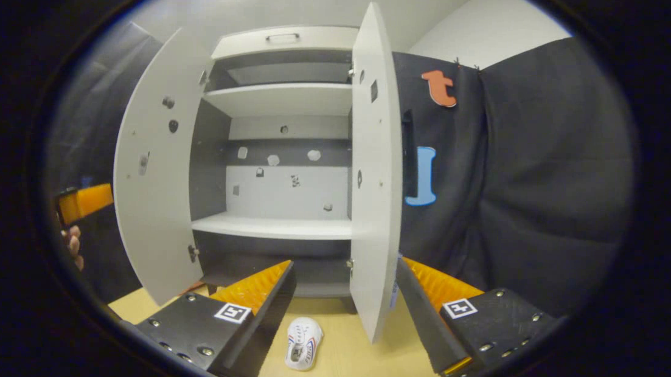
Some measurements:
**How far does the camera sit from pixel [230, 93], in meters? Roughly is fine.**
0.49 meters.

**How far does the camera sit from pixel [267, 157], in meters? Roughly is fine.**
0.76 meters.

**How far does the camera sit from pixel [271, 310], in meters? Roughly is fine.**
0.09 meters.

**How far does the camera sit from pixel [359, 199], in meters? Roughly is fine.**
0.40 meters.

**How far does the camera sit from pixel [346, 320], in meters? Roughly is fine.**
0.46 meters.

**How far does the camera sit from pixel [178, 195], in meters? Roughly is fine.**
0.40 meters.

